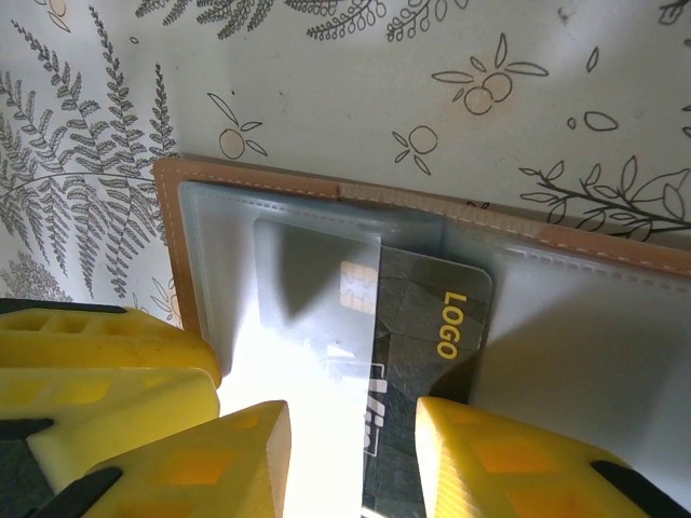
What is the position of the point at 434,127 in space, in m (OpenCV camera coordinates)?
(0.017, -0.026, 0.083)

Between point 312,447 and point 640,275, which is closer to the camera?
point 640,275

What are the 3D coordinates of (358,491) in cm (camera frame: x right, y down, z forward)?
(0.3, 7.0, 12.5)

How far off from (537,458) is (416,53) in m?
0.073

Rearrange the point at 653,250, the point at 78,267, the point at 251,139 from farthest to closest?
the point at 78,267 → the point at 251,139 → the point at 653,250

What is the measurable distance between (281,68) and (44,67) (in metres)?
0.098

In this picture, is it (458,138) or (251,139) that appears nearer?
(458,138)

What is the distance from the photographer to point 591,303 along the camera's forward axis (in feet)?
0.249

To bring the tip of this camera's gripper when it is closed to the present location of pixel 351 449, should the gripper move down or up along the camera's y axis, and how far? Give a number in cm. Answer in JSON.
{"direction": "down", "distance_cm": 2.0}

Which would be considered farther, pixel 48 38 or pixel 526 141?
pixel 48 38

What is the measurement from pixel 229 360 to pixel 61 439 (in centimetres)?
6.2

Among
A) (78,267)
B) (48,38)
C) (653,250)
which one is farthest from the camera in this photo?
(78,267)

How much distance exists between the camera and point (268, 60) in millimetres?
96

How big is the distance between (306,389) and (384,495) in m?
0.036

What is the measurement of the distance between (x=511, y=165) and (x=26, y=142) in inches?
7.00

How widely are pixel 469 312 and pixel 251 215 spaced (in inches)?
2.35

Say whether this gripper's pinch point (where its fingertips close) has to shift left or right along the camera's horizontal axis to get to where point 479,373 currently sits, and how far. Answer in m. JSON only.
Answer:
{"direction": "right", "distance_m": 0.027}

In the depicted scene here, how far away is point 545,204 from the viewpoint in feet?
0.255

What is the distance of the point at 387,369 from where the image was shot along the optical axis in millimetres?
97

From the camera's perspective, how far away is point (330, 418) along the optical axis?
122mm

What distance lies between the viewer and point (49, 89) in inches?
5.55

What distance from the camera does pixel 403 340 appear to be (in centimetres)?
9.2

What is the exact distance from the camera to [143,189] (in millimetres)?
135

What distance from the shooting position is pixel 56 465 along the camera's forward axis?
0.260ft

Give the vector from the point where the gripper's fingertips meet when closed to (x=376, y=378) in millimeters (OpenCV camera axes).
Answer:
(5, -7, 6)

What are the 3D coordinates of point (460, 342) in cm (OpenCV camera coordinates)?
(2.3, 1.7, 8.7)

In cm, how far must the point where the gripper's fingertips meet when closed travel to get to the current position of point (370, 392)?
1.0
